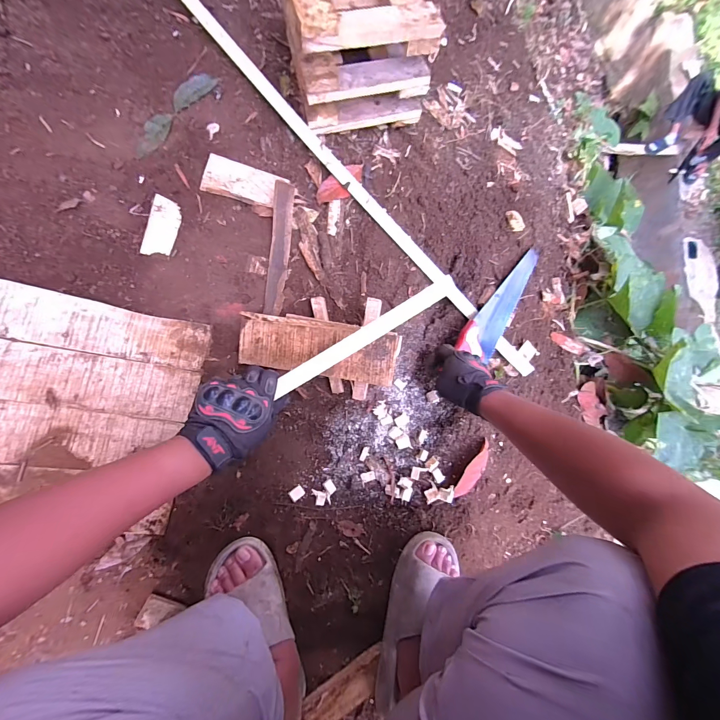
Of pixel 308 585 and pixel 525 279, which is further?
pixel 525 279

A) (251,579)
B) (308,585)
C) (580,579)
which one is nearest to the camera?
(580,579)

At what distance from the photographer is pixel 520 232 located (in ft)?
2.587

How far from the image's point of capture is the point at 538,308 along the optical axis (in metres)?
0.772

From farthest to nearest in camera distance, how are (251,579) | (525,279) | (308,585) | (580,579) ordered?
1. (525,279)
2. (308,585)
3. (251,579)
4. (580,579)

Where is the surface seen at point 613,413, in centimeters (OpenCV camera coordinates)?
(64.2, 13.7, 83.4)

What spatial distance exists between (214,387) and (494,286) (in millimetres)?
592

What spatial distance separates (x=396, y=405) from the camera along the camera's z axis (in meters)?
0.654

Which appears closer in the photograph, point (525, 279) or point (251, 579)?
point (251, 579)

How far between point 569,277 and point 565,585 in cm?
81.6

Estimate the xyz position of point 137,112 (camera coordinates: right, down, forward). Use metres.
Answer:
(-0.420, -0.465, 0.620)

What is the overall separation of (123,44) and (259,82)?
243 millimetres

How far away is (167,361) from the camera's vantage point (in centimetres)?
57.3

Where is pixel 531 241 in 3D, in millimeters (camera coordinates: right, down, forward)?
(414, -286, 796)

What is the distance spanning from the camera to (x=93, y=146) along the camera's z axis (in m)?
0.582

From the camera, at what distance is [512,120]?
852 mm

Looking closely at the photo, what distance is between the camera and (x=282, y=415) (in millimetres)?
620

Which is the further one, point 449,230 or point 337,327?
point 449,230

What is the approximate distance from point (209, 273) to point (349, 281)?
0.874ft

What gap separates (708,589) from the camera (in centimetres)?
19.7

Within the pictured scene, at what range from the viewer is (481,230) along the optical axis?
0.741 metres

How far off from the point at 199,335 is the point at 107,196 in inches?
11.48

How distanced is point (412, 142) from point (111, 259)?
651mm
